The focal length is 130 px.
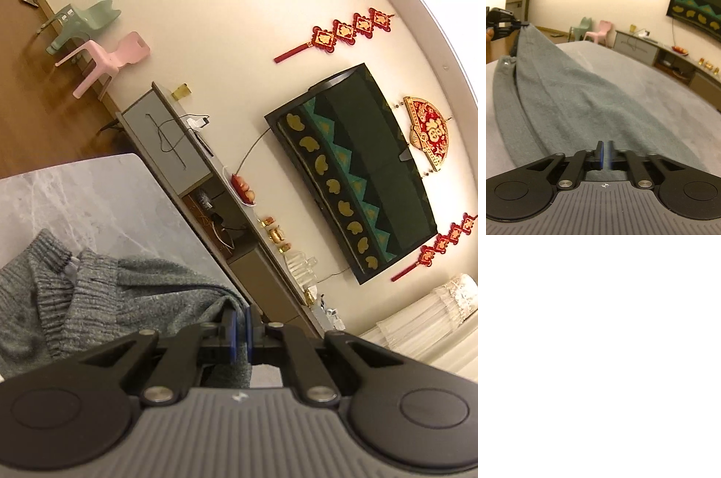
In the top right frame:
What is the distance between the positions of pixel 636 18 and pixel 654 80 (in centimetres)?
165.1

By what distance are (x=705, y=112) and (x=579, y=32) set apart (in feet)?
7.560

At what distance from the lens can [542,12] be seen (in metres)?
2.671

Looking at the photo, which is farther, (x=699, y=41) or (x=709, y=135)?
(x=699, y=41)

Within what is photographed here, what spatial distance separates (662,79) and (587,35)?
6.112 feet

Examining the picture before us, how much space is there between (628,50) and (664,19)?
2.240ft

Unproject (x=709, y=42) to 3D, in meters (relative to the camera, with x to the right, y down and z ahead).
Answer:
(1.238, -0.876, 1.026)

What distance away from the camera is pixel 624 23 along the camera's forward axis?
165.3 centimetres

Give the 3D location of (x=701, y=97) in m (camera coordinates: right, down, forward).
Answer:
(1.046, -0.215, 1.147)

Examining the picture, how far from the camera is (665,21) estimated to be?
1.264m

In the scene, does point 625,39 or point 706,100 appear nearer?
point 706,100

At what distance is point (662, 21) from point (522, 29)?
1.733 metres

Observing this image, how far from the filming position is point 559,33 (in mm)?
2624

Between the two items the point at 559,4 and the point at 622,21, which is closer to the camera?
the point at 622,21

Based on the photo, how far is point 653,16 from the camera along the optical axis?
4.360ft

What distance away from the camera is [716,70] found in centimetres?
111.7

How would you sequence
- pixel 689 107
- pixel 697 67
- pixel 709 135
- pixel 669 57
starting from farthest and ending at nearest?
pixel 669 57 → pixel 697 67 → pixel 689 107 → pixel 709 135

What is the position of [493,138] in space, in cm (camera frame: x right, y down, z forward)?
(-22.2, 4.2, 20.2)

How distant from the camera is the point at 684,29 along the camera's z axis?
116.4 cm

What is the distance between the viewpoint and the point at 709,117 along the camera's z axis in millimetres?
370

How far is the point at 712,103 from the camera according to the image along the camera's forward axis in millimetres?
1086

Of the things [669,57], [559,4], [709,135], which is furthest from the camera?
[559,4]

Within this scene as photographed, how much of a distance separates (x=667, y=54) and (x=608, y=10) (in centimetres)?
122.7
